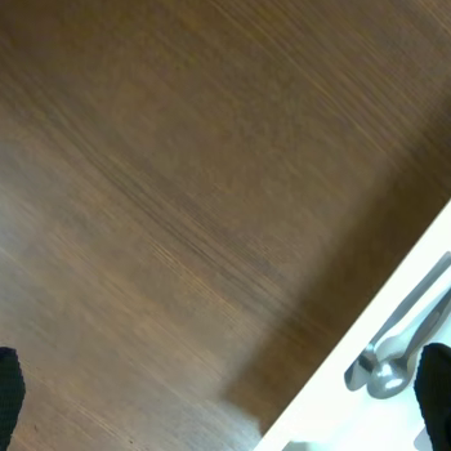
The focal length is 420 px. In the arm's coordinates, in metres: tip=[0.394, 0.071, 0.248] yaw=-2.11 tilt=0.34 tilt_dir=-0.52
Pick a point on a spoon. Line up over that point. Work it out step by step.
Spoon: pixel (392, 374)
Going straight down, the gripper lands at: (224, 225)
Offset right in the picture ≈ 0.144 m
Offset up in the picture ≈ -0.126 m
Picture right, in the arm's axes = (cos(yaw), sin(yaw)) = (cos(-2.11), sin(-2.11)) = (-0.513, -0.858)
Picture up, in the arm's axes = (-sin(yaw), cos(yaw)) = (0.858, -0.513)
Move = offset right · picture right + offset up · picture up = 0.144 · (-0.513, -0.858) + (-0.126) · (0.858, -0.513) = (-0.182, -0.059) m
Target = tip + move = (0.394, 0.071) + (-0.182, -0.059) = (0.212, 0.012) m
Distance to move = √((-0.182)² + (-0.059)²) = 0.191 m
Lined up already (within 0.02 m)? 0.191 ≥ 0.02, so no
